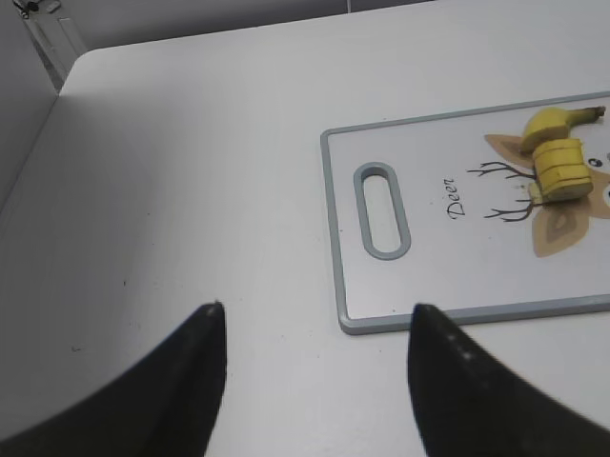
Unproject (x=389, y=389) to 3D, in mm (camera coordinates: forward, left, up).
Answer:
(321, -55, -120)

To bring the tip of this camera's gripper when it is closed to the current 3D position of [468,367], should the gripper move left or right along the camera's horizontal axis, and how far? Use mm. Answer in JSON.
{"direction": "right", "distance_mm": 27}

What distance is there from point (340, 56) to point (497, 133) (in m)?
0.216

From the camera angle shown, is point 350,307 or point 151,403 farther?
point 350,307

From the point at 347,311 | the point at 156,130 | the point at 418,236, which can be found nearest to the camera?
the point at 347,311

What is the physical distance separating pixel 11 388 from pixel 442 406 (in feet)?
1.191

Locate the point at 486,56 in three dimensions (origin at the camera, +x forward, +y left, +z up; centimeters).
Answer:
(54.1, -20.5, 18.2)

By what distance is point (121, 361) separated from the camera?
352 mm

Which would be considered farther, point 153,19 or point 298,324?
point 153,19

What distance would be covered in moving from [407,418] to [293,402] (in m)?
0.077

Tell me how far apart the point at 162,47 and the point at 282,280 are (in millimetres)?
401

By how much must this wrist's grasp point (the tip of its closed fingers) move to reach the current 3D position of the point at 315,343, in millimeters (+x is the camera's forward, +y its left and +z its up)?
(226, -3, -63)

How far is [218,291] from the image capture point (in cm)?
38.2

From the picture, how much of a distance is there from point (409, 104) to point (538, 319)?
0.849 feet

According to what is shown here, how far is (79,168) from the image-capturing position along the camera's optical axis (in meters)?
0.487

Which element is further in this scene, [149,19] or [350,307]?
[149,19]

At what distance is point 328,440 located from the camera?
0.304 metres

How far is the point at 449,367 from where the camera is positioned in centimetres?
8.9

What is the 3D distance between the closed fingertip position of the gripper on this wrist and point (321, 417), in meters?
0.219

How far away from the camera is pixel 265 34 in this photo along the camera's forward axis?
614mm

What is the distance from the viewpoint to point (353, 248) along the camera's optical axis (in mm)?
390

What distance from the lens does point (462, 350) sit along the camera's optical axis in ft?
0.302

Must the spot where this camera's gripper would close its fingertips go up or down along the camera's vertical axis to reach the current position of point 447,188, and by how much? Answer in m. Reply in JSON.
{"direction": "up", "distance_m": 0.056}

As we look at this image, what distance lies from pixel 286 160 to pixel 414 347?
14.53 inches

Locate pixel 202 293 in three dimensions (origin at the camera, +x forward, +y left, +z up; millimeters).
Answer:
(382, 86, -64)

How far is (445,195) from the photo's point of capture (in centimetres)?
41.4

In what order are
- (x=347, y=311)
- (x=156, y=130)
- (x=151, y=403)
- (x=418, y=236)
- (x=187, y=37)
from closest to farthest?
(x=151, y=403), (x=347, y=311), (x=418, y=236), (x=156, y=130), (x=187, y=37)
